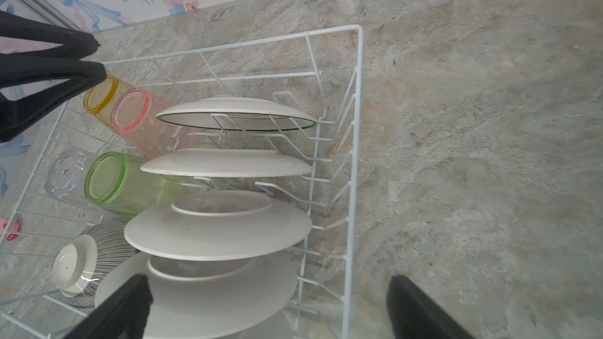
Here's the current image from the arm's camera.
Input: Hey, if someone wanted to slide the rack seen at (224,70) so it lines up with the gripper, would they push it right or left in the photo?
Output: Right.
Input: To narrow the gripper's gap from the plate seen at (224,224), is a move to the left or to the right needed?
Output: Left.
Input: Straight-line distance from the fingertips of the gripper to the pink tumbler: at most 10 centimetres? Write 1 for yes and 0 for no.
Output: 0
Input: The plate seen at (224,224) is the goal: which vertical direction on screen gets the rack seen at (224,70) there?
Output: Down.
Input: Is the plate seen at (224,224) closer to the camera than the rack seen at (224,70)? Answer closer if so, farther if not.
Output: Closer.
